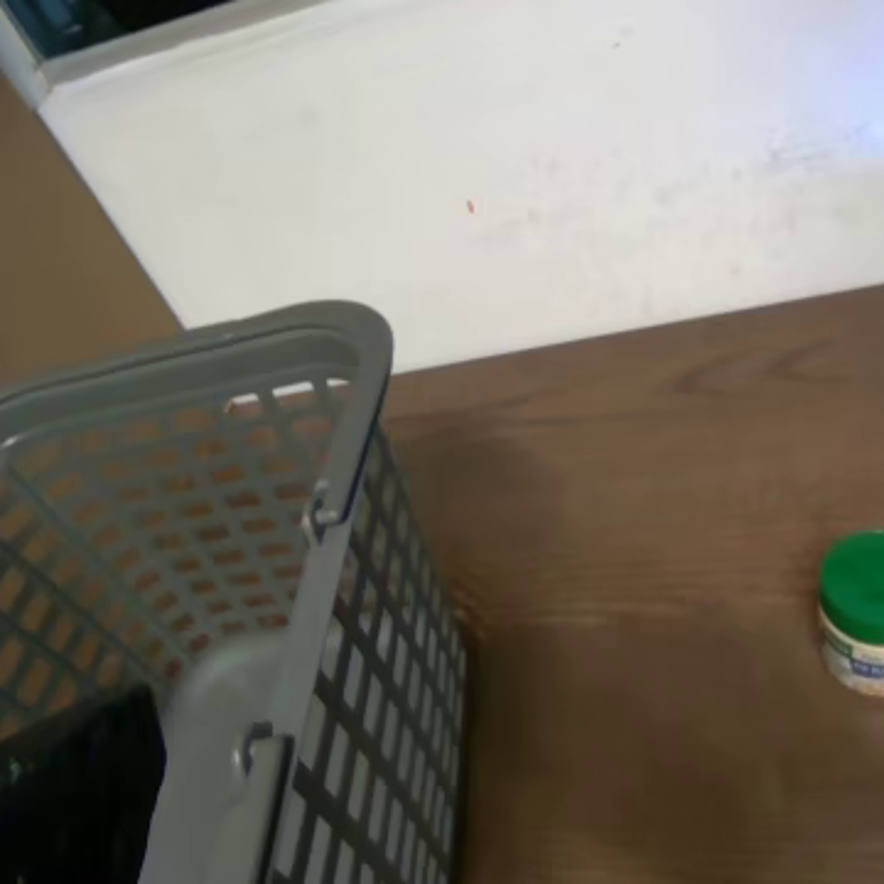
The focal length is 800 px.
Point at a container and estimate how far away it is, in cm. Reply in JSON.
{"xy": [880, 600], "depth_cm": 43.6}
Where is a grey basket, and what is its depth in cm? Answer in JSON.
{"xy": [148, 526], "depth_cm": 53.0}
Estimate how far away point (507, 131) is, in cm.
68.9
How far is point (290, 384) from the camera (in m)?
0.45
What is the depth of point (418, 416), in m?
0.81
